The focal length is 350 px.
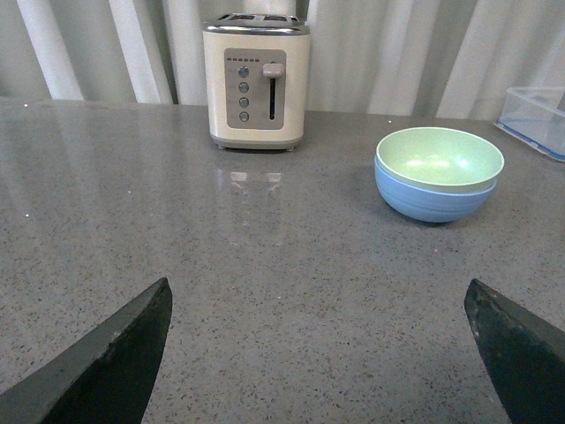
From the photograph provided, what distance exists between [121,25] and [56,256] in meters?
0.561

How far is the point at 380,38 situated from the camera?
695 millimetres

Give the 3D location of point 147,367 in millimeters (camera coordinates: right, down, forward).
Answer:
(-33, 37, 86)

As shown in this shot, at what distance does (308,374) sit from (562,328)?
21.4 cm

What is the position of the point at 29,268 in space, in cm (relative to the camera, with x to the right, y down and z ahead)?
(-23.3, 4.7, 32.2)

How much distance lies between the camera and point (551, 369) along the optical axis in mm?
72

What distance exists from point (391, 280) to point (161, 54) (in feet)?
2.238

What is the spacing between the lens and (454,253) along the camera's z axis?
1.174 feet

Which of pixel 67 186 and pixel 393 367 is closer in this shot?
pixel 393 367

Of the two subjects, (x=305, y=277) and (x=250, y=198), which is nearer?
(x=305, y=277)

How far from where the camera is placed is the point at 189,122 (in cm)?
69.5

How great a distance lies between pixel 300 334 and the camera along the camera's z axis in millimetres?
269

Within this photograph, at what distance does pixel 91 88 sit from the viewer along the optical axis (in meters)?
0.797

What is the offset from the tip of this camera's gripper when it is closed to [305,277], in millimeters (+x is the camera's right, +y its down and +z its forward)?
(12, 34, 220)

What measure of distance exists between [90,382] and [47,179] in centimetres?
50.3

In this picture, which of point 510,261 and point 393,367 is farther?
point 510,261

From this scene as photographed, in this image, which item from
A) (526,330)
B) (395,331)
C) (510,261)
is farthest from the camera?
(510,261)

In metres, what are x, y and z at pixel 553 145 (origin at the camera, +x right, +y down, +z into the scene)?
(0.460, -0.122, 0.592)

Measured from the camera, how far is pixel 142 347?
0.269ft

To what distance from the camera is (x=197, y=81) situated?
29.80 inches

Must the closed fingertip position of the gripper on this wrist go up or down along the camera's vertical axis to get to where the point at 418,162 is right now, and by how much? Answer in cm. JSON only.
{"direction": "up", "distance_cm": 9.2}

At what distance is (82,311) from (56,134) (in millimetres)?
466

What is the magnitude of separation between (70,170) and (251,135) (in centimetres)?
26.3

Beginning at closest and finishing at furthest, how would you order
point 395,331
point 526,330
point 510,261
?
point 526,330, point 395,331, point 510,261

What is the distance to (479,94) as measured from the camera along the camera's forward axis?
0.748 m

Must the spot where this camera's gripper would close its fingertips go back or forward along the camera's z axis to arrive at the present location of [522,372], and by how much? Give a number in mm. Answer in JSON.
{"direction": "back", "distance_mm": 22}

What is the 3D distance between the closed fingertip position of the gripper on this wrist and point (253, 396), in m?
0.158
